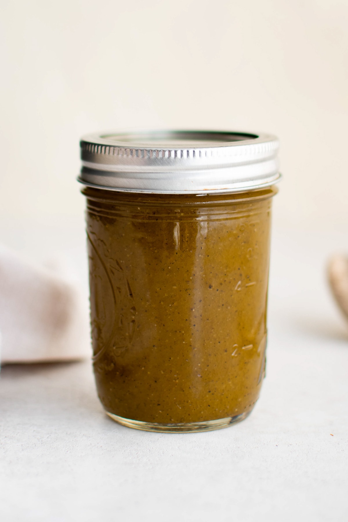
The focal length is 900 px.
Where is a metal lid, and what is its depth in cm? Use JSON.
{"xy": [180, 161], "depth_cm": 31.0}
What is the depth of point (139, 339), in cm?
32.7
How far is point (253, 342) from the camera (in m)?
0.342
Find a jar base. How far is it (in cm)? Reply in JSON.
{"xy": [180, 425], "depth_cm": 33.4}
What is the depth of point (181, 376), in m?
0.327
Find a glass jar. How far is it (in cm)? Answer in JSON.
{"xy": [178, 275], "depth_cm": 31.7}
